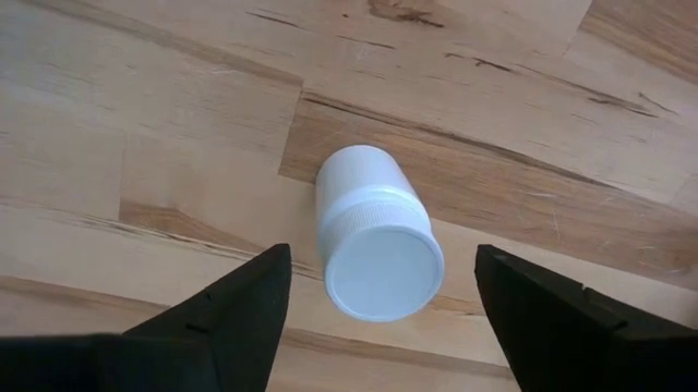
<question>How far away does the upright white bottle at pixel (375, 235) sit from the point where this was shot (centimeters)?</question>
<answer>9.8</answer>
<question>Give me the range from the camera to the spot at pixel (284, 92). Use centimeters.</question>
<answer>14.7</answer>
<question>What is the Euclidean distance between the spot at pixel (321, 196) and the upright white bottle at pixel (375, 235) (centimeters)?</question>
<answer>4.3</answer>
